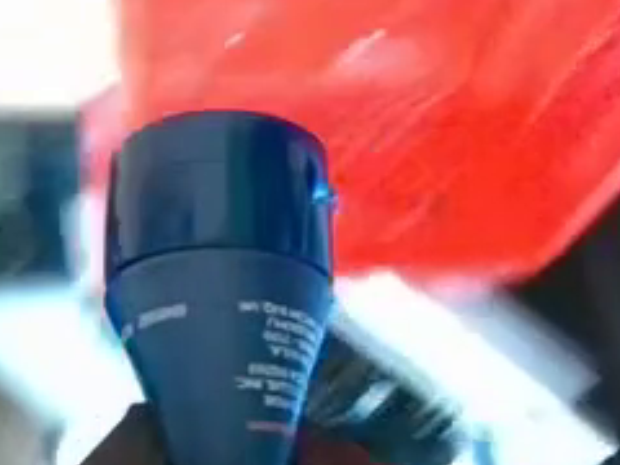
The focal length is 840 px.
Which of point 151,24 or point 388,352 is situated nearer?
point 151,24

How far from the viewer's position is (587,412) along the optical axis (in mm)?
223

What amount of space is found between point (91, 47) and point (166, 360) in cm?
13.7

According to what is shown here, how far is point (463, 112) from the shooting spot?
8.78 inches

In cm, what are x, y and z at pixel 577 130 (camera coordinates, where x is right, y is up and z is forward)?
(5.7, 2.2, 20.5)

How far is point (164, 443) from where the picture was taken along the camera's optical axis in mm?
88

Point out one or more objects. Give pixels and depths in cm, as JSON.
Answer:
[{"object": "dark blue tube", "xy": [228, 313], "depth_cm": 8.7}, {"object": "red bin", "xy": [510, 32], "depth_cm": 20.8}]

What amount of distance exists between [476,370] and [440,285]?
0.024 metres

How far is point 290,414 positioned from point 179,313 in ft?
0.051

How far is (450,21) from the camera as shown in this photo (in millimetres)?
210

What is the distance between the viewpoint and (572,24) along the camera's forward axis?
0.637ft

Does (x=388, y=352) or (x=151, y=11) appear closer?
(x=151, y=11)

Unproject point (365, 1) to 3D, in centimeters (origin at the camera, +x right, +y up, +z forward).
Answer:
(1.1, 5.2, 20.3)

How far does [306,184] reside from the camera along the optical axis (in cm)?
9.9

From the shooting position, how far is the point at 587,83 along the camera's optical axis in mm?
199

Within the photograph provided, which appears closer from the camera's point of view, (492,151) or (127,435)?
(127,435)

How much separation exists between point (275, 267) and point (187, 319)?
0.011 meters

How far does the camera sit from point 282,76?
0.212 m
